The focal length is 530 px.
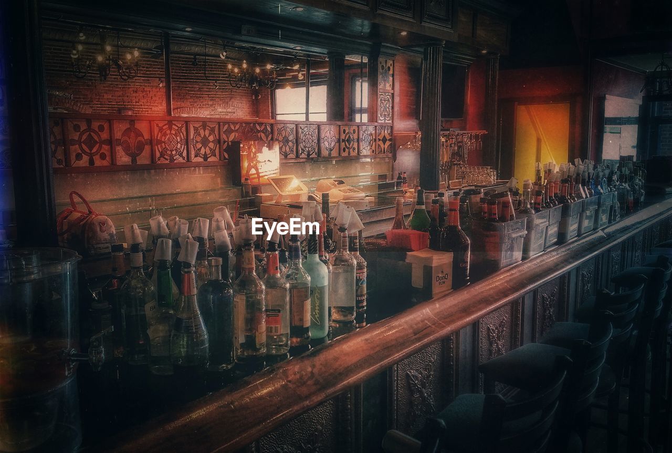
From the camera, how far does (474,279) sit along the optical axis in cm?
214

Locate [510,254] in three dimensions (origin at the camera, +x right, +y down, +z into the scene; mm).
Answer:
(754, 122, 2307)

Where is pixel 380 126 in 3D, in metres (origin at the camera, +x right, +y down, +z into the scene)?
(0.57, -1.26, 6.73)

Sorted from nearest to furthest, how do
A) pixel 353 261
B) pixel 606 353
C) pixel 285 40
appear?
pixel 353 261 → pixel 606 353 → pixel 285 40

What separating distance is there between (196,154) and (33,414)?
12.7 feet

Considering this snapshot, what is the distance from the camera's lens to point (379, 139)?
6746 millimetres

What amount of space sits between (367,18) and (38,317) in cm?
399

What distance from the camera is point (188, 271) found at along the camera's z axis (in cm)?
125

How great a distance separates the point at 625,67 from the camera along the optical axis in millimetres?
9680

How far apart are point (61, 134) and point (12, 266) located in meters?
3.05

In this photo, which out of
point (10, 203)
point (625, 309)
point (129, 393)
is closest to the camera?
point (129, 393)

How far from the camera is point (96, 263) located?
2.49 metres

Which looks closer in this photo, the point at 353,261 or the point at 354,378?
the point at 354,378

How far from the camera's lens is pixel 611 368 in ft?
7.46

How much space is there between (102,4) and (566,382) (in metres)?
4.91

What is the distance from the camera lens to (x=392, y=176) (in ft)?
23.8

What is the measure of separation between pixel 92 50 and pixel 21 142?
803cm

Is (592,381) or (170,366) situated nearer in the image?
(170,366)

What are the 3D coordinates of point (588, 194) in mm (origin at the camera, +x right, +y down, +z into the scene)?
(1494, -191, 3154)

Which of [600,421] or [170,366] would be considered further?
[600,421]

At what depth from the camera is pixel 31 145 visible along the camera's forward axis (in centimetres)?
164

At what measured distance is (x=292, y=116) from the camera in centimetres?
1184

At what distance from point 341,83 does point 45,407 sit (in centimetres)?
626
